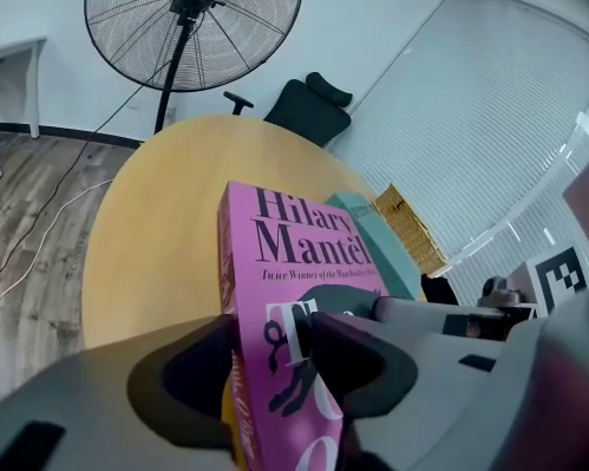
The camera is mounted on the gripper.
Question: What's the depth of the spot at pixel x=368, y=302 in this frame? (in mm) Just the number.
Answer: 154

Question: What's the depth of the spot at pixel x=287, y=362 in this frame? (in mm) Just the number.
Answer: 91

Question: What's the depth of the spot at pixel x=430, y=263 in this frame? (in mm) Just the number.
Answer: 436

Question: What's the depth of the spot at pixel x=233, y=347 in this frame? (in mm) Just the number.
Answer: 100

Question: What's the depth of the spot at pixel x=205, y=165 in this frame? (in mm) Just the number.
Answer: 207

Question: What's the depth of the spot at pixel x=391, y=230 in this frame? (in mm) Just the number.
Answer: 418

